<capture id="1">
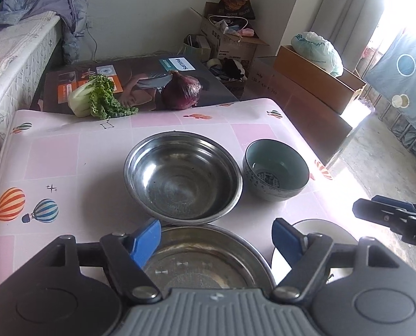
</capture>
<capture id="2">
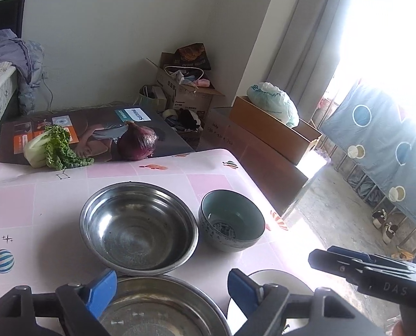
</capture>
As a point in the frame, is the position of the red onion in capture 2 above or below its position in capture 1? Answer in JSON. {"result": "below"}
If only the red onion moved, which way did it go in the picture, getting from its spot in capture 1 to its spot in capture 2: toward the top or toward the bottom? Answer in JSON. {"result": "toward the bottom"}
